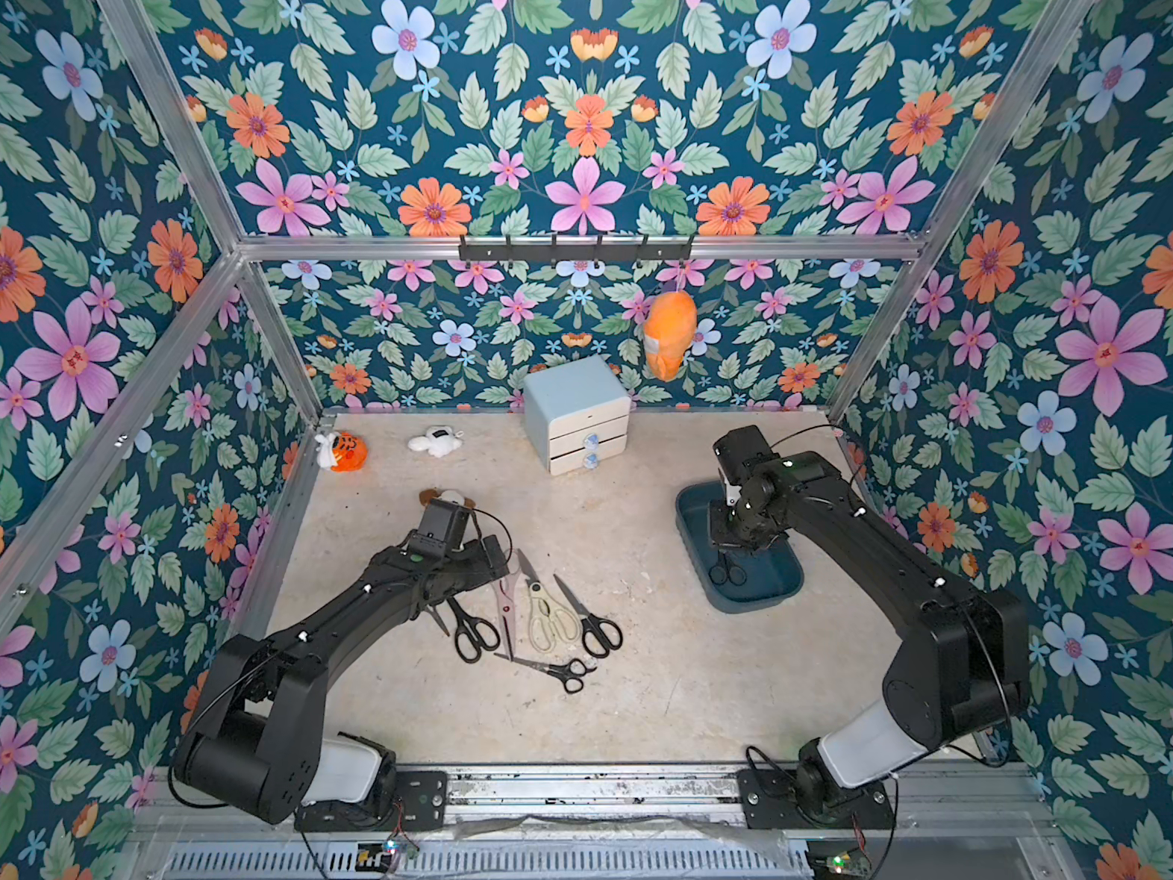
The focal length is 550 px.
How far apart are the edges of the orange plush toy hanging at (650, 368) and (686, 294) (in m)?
0.150
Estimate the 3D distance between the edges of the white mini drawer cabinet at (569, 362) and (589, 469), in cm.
21.9
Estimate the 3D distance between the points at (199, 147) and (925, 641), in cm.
111.1
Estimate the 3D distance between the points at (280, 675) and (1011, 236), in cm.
109.4
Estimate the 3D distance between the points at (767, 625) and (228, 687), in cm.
79.9
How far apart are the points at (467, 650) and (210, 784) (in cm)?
48.3
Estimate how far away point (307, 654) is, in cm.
46.8
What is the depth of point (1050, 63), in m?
0.735
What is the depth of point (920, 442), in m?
1.006
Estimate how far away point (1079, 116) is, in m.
0.700
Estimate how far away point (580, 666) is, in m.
0.872
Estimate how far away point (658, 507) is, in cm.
105.9
